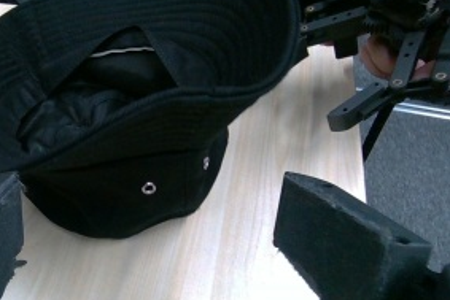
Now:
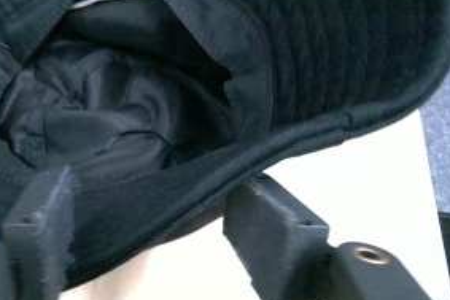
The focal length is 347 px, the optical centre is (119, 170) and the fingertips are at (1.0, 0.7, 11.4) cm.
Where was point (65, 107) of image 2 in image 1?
[74, 128]
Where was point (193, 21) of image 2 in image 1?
[174, 69]
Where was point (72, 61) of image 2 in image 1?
[85, 95]
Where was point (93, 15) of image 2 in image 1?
[106, 63]
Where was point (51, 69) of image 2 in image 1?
[69, 100]
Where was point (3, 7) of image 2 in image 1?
[41, 51]
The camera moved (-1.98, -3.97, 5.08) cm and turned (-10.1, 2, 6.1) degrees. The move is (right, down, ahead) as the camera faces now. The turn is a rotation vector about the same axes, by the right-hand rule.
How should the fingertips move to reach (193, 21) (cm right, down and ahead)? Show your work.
Same point in image 1: (174, 69)
Lens distortion: small
Without the rotation = (174, 69) rotated by (10.1, -2, -6.1) degrees = (150, -6)
Disparity in x = 150 - 193 = -43 px
Pixels from centre = 150 - 119 = 31 px
Depth = (focal length * move right - pixels from centre * move ahead) / disparity = (347 * (-1.98) - 31 * 5.08) / (-43) = (-687.06 - 157.48) / (-43) = -844.54 / (-43) = 19.6 cm
Right of the camera = (x - centre x) * depth / focal length = (193 - 119) * 19.6 / 347 = 4.2 cm
Down from the camera = (y - centre y) * depth / focal length = (21 - 170) * 19.6 / 347 = -8.4 cm
Offset = (right, down, depth) - fingertips = (4.2, -8.4, 19.6) - (1.0, 0.7, 11.4) = (3.2, -9.1, 8.2) cm
Would the fingertips close on that exact spot? no
